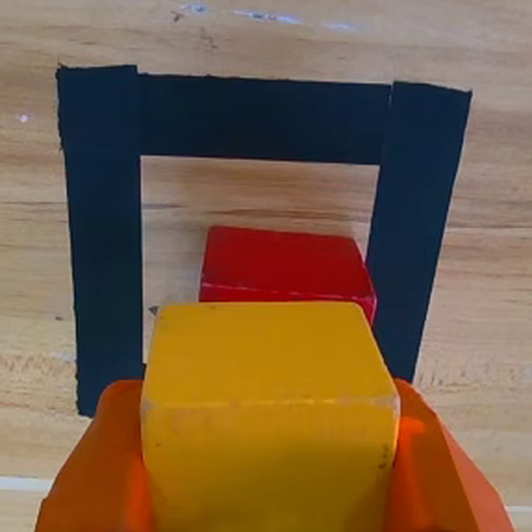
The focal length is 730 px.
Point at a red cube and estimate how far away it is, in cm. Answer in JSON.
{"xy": [253, 266], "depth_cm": 17.4}
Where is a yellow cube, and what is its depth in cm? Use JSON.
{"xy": [269, 410], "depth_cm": 11.5}
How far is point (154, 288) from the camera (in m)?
0.21
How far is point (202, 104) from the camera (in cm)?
18.2
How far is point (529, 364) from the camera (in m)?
0.22
